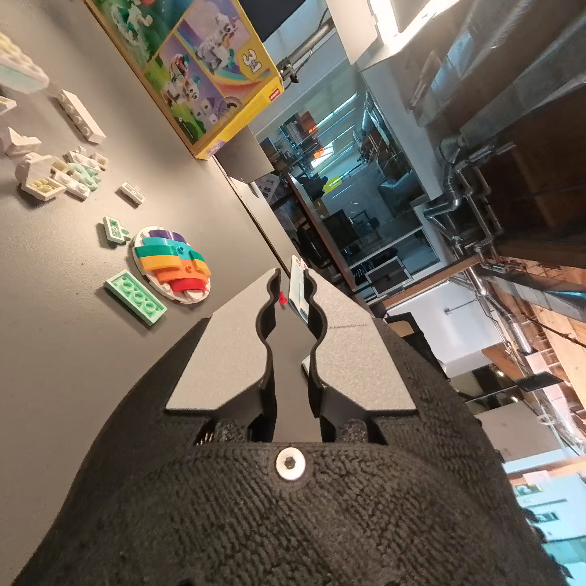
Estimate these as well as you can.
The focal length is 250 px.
true distance the point at 326,233 to the mint plate at 136,296: 253cm.
the point at 267,221 depth value: 49cm.
the point at 326,233 depth estimate: 256cm.
the long white brick at 81,115 camera depth: 17cm.
the rainbow disc at 171,263 z distance from camera: 17cm.
camera depth of the mint plate at 136,296: 14cm.
